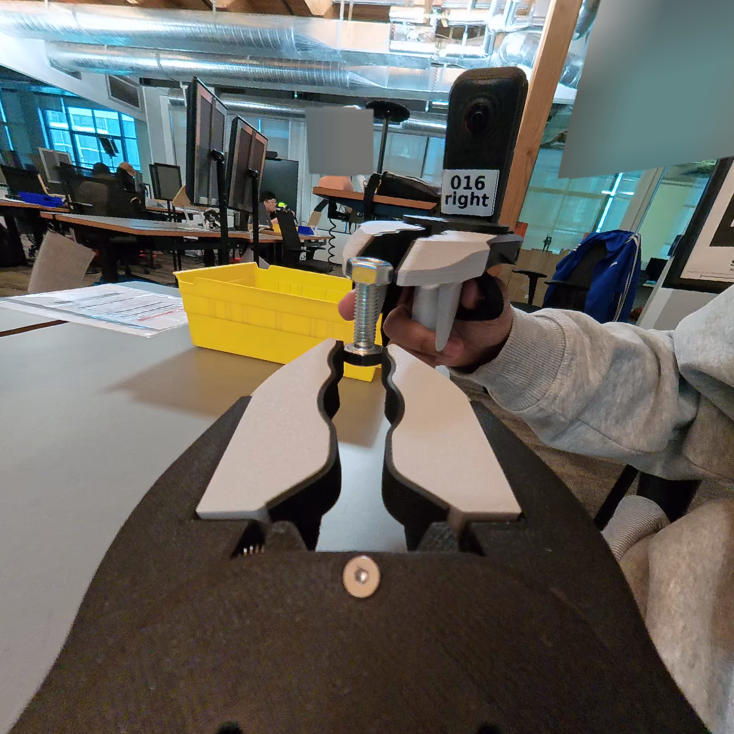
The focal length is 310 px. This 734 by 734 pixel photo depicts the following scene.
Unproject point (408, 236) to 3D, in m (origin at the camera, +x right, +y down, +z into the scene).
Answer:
(0.023, -0.072, 0.170)

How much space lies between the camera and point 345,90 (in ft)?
14.822

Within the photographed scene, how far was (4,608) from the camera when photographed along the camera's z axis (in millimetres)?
148

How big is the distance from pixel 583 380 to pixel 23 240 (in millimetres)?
5881

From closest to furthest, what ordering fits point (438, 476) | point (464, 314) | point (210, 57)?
point (438, 476), point (464, 314), point (210, 57)

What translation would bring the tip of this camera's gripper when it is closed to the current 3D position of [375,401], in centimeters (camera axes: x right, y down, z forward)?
(1.2, 5.1, 23.3)

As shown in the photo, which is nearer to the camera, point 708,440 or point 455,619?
point 455,619

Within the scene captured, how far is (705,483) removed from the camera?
0.310 meters

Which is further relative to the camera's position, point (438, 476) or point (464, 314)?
point (464, 314)

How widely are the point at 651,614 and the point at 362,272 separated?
0.257m

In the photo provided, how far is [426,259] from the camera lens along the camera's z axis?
12.4cm

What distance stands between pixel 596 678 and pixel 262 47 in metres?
5.865

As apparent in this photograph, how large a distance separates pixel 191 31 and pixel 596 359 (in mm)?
6095

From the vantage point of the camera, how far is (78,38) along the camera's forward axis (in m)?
4.314

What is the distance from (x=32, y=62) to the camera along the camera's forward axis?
4.885 metres

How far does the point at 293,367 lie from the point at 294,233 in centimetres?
381.6

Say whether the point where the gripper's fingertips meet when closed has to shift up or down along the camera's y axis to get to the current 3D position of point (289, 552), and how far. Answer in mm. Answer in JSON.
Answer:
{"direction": "down", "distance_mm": 42}

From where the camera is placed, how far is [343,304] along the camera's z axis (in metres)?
0.213

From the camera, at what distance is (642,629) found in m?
0.047

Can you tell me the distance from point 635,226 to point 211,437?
428.7 centimetres

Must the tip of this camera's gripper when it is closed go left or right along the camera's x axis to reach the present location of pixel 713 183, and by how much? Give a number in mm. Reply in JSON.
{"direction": "right", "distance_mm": 718}

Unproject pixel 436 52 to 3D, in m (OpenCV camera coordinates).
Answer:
(0.787, -3.585, 3.511)

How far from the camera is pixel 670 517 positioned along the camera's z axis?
0.325m

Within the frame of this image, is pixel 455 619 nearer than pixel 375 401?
Yes

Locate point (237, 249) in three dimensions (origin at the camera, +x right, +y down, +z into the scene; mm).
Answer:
(-1739, -1575, 4138)

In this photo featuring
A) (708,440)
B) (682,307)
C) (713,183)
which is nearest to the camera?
(708,440)

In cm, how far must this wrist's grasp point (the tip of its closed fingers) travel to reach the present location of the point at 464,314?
7.8
